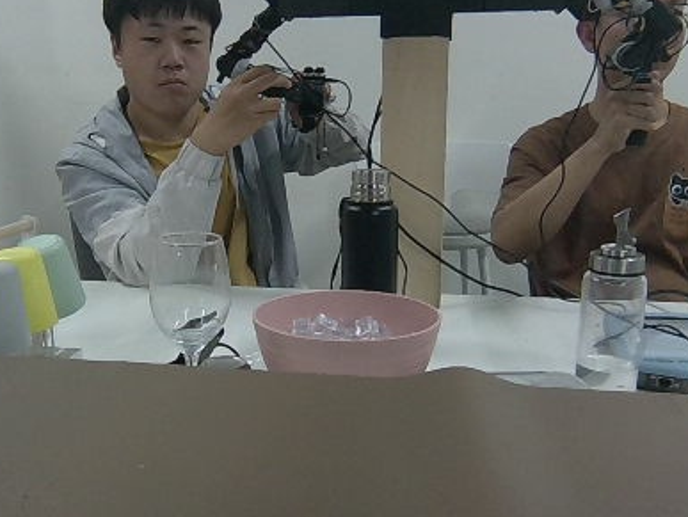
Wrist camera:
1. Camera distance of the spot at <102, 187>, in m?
It's roughly 1.44m from the lens.
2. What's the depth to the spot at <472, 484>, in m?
The camera is 0.49m from the spot at <472, 484>.
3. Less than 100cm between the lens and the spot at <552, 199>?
no
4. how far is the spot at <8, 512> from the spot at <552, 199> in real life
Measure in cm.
~121cm
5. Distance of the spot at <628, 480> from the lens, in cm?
Around 50cm.
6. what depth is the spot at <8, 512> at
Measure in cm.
It's about 44cm away.
